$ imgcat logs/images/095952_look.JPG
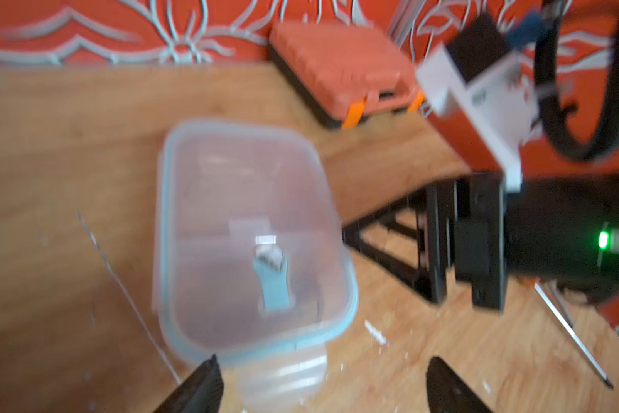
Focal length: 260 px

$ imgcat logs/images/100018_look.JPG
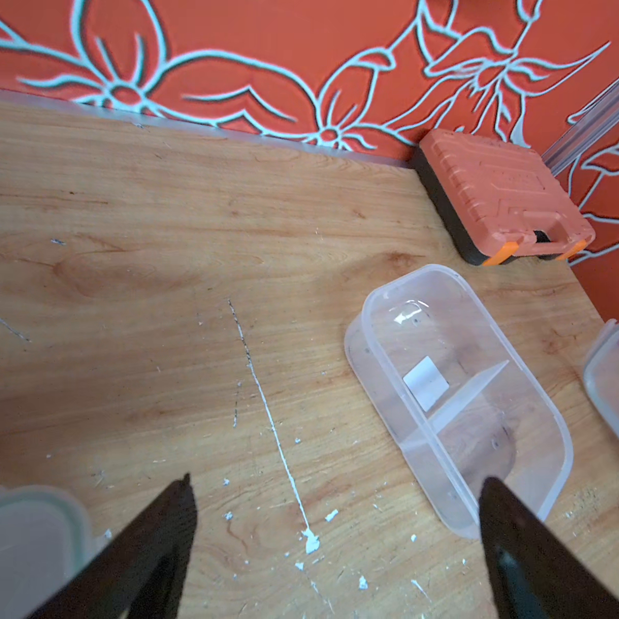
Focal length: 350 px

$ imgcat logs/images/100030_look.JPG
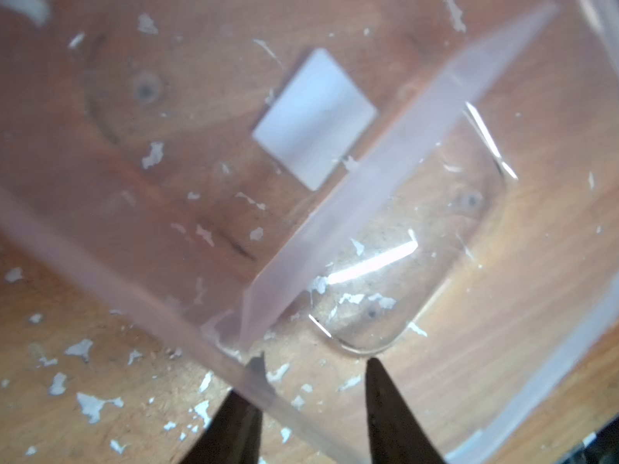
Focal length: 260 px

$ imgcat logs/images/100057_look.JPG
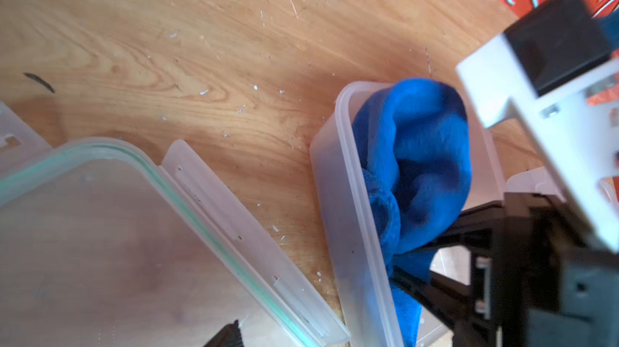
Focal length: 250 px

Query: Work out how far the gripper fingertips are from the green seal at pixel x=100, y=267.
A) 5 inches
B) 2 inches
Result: A
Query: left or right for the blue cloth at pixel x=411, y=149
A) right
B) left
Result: A
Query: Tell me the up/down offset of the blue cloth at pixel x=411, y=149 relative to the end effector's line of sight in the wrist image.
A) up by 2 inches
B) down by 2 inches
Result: A
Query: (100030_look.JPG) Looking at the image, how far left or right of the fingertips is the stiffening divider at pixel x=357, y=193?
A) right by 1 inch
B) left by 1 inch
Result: A
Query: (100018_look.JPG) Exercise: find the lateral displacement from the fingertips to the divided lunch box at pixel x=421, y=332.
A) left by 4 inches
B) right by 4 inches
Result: B
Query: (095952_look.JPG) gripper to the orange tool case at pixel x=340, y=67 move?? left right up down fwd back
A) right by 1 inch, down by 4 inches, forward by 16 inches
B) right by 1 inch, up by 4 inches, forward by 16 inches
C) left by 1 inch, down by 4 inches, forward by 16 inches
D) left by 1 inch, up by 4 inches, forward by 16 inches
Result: B
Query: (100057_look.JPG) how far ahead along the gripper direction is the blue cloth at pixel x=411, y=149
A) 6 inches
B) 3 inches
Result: B
